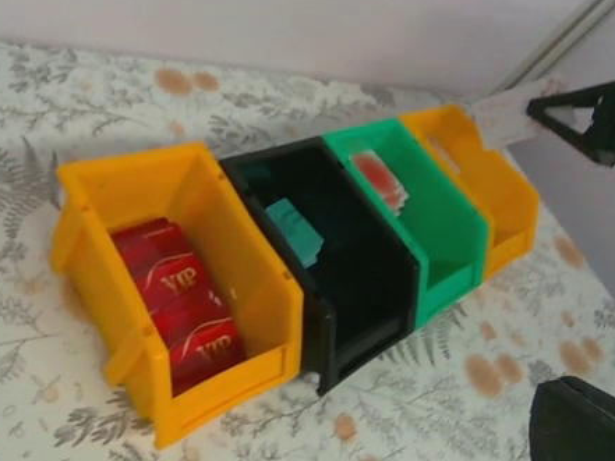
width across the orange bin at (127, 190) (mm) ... 128
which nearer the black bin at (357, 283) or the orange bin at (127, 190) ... orange bin
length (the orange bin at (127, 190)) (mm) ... 185
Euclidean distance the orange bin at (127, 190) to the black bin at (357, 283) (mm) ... 218
